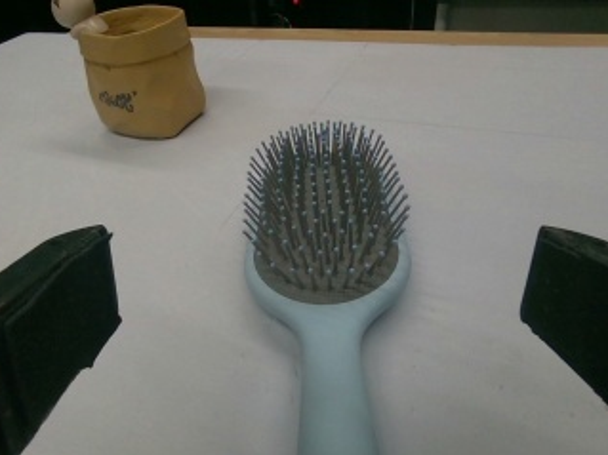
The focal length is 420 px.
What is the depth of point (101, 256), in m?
0.08
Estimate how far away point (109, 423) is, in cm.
15.2
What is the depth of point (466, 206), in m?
0.21
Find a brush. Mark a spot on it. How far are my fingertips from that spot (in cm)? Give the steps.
Where the fingertips would meet: pixel (315, 252), depth ≈ 11.2 cm
Brush: pixel (326, 259), depth ≈ 16.2 cm
Ahead = object depth - fingertip depth = 16.2 - 11.2 = 5.0 cm
Right of the fingertips ≈ 0.8 cm
Down from the fingertips ≈ 0.6 cm
Straight-line distance = √(ahead² + right² + down²) = √(5.0² + 0.8² + 0.6²) = 5.1 cm
